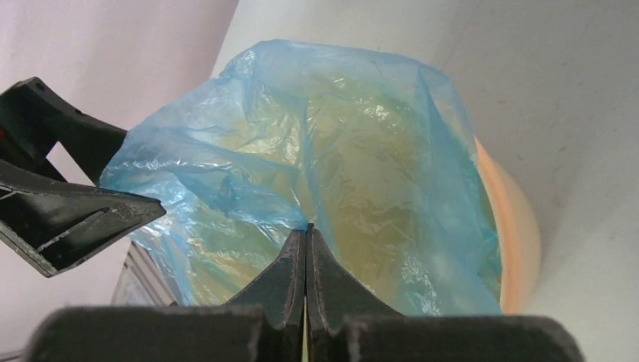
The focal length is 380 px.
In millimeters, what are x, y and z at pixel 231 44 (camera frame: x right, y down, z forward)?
(-161, -249, 689)

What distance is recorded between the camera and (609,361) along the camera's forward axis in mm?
331

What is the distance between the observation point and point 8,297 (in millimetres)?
697

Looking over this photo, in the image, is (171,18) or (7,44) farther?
(171,18)

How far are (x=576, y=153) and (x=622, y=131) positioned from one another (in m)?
0.04

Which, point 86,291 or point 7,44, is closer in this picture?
point 7,44

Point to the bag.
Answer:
[329,139]

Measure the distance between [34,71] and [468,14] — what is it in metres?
0.62

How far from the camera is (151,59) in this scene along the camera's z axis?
2.243ft

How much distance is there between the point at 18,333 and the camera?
746 mm

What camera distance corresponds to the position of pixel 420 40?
0.47 meters

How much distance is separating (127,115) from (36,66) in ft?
0.53

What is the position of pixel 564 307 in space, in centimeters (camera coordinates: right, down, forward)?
(23.0, 11.9, 35.4)

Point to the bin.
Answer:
(515, 235)

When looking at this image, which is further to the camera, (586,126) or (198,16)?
(198,16)

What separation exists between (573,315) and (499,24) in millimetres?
305

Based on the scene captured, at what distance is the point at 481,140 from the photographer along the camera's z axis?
0.41 meters

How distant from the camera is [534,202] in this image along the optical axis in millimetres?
379

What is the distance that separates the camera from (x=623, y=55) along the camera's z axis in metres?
0.35
